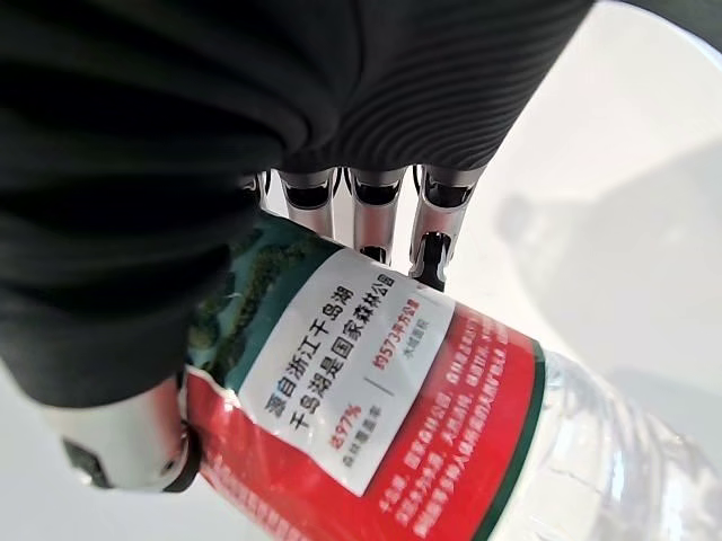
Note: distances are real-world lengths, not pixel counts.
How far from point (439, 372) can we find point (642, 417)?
5.2 cm

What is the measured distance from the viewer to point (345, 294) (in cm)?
8.7

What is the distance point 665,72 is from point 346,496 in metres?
0.22

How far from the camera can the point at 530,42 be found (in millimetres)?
49

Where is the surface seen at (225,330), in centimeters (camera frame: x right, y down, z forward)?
(-3.1, 1.1, 8.4)

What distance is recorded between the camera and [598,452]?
0.245ft

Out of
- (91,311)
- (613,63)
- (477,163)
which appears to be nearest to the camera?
(91,311)

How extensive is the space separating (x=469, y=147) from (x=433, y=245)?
0.07 metres

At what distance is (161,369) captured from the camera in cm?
6.5

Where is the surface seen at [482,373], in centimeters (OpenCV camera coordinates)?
(3.1, 2.1, 8.1)

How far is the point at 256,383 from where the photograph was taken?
80mm

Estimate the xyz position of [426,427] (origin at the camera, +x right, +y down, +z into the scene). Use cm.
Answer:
(1.7, 3.1, 7.4)

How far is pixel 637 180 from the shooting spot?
17.0 centimetres

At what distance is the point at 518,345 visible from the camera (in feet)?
0.29

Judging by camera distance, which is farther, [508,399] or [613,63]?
[613,63]

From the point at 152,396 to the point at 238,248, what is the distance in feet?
0.13

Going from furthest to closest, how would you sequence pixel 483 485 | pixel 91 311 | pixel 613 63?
pixel 613 63, pixel 483 485, pixel 91 311

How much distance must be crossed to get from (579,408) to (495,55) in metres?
0.08

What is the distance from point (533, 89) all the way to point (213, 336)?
0.293 feet

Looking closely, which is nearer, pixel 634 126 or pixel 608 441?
pixel 608 441

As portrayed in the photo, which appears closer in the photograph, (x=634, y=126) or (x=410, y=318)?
(x=410, y=318)

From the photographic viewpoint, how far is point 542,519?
0.07m

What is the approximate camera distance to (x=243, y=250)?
0.09 m
